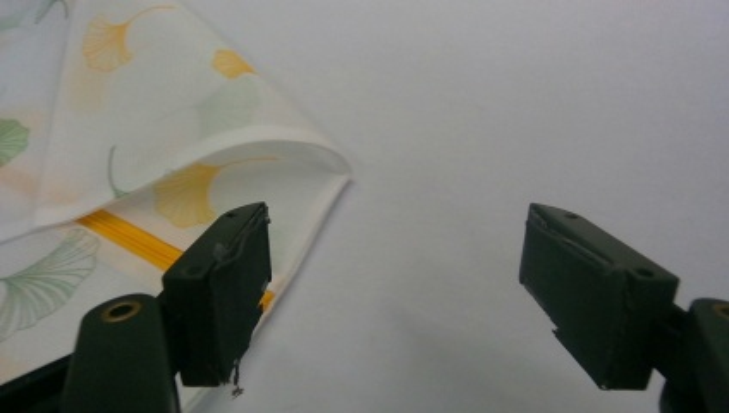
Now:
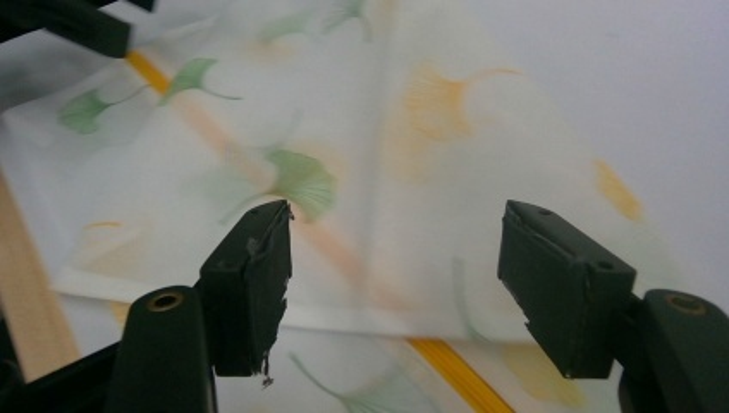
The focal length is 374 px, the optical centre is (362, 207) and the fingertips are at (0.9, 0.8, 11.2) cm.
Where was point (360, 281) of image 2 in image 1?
[39, 194]
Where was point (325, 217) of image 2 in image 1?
[15, 159]
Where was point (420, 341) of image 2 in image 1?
[86, 218]
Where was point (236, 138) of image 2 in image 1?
out of view
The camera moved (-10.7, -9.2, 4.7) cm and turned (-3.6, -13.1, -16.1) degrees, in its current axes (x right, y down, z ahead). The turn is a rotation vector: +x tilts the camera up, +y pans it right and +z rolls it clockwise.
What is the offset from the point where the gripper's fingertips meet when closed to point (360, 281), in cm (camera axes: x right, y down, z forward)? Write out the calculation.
In image 1: (39, 194)
Lens distortion: small
Without the rotation = (39, 194) rotated by (3.6, 13.1, 16.1) degrees = (179, 108)
Shift in x = 179 − 360 = -181 px
Pixels from centre = 179 − 362 = -183 px
Depth = (focal length × move right − pixels from centre × move ahead) / shift = (374 × (-10.7) − (-183) × 4.7) / (-181) = (-4001.8 − (-860.1)) / (-181) = -3141.7 / (-181) = 17.4 cm
Right of the camera = (x − centre x) × depth / focal length = (360 − 362) × 17.4 / 374 = -0.1 cm
Down from the camera = (y − centre y) × depth / focal length = (281 − 207) × 17.4 / 374 = 3.4 cm
Offset = (right, down, depth) − fingertips = (-0.1, 3.4, 17.4) − (0.9, 0.8, 11.2) = (-1.0, 2.6, 6.2) cm
Would closing now pinch that exact spot? no
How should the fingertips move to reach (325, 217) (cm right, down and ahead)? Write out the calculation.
In image 1: (15, 159)
Lens distortion: small
Without the rotation = (15, 159) rotated by (3.6, 13.1, 16.1) degrees = (168, 73)
Shift in x = 168 − 325 = -157 px
Pixels from centre = 168 − 362 = -194 px
Depth = (focal length × move right − pixels from centre × move ahead) / shift = (374 × (-10.7) − (-194) × 4.7) / (-157) = (-4001.8 − (-911.8)) / (-157) = -3090 / (-157) = 19.7 cm
Right of the camera = (x − centre x) × depth / focal length = (325 − 362) × 19.7 / 374 = -1.9 cm
Down from the camera = (y − centre y) × depth / focal length = (217 − 207) × 19.7 / 374 = 0.5 cm
Offset = (right, down, depth) − fingertips = (-1.9, 0.5, 19.7) − (0.9, 0.8, 11.2) = (-2.8, -0.3, 8.5) cm
Would closing now pinch that exact spot? no
